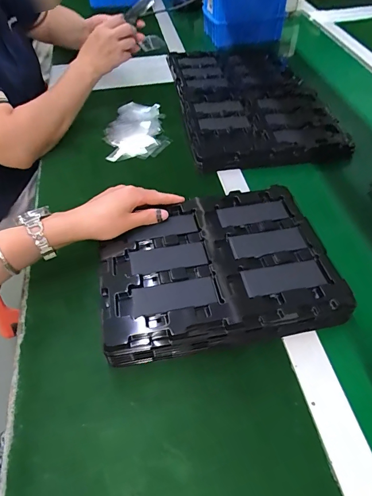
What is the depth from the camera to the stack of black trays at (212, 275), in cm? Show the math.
Edges: (103, 344), (354, 296)
True size across the line of sight ≈ 32.1 cm
Size in the image = √((354 - 103)² + (344 - 296)²) = 256 px
Focal length ≈ 360 px
Distance from the camera = focal length × true size / size in the image = 360 × 32.1 / 256 = 45.1 cm
